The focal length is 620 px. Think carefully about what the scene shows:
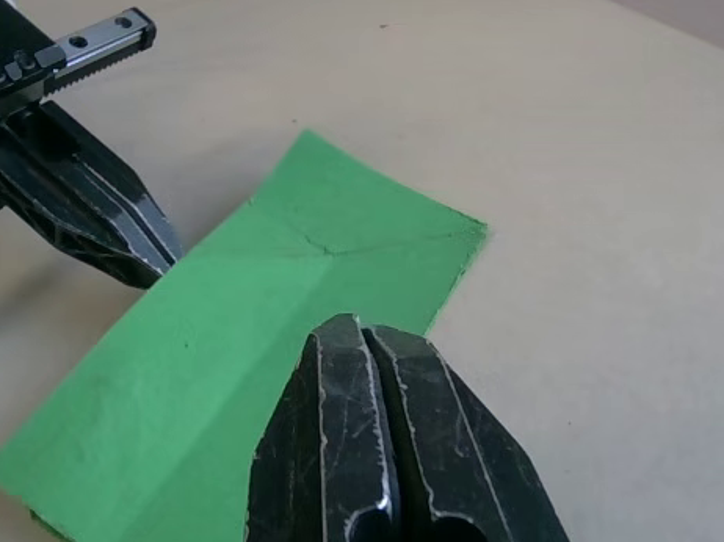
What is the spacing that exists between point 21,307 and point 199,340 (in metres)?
0.068

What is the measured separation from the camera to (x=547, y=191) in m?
0.202

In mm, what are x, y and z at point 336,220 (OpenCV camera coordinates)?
(-9, -17, 201)

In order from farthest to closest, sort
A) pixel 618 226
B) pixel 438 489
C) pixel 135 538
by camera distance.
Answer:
1. pixel 618 226
2. pixel 135 538
3. pixel 438 489

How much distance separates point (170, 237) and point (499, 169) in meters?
0.110

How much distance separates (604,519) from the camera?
132 millimetres

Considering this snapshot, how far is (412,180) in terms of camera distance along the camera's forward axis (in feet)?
0.673

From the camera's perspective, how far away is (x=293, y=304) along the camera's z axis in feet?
0.576

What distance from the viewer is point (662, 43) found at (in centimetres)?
26.6

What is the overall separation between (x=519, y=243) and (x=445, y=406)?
123 millimetres

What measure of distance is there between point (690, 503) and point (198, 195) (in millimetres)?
166

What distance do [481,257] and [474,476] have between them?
0.125 m

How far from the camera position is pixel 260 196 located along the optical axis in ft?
0.686

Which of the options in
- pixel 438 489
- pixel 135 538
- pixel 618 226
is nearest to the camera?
pixel 438 489

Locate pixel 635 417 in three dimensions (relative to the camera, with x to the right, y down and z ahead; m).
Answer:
(0.064, 0.034, 0.148)

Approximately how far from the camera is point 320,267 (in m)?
0.188

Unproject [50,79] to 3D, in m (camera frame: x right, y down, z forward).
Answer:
(-0.092, -0.057, 0.175)

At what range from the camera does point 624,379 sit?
15.5cm

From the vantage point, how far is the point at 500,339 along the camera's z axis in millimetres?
164

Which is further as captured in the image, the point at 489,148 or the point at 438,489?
the point at 489,148

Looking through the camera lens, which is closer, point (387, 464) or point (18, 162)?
point (387, 464)

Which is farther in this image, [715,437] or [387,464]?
[715,437]

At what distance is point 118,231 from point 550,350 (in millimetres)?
122
